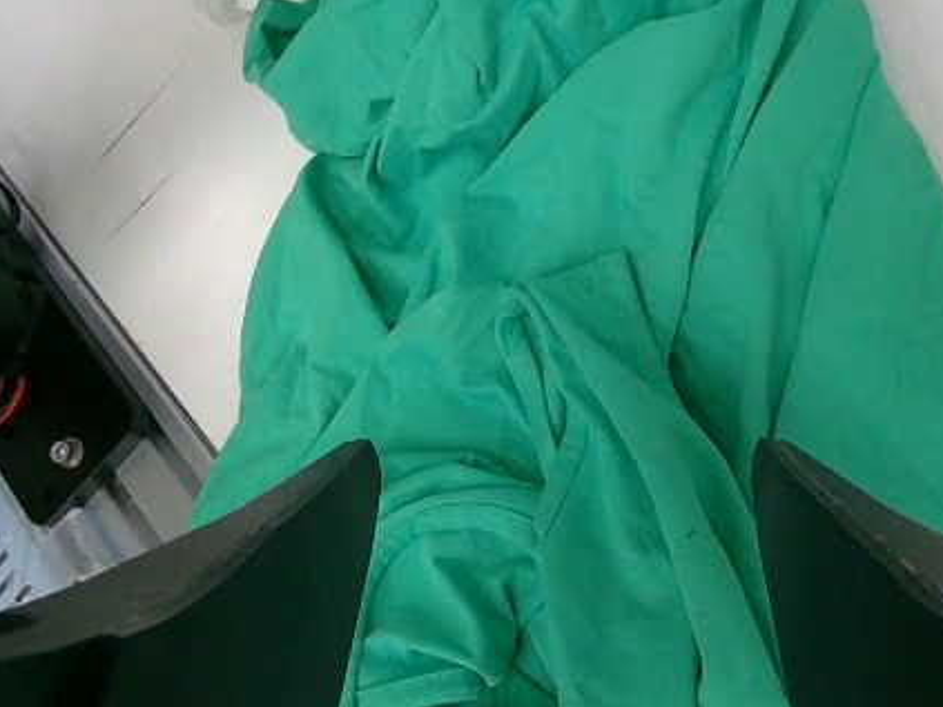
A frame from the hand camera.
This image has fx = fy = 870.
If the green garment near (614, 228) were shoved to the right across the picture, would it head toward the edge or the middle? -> the edge
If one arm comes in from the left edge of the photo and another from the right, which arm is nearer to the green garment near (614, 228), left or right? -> right
